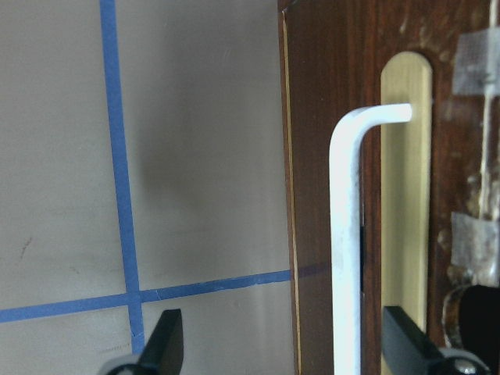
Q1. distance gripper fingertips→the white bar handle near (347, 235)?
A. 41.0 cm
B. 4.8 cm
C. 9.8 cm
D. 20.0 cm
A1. B. 4.8 cm

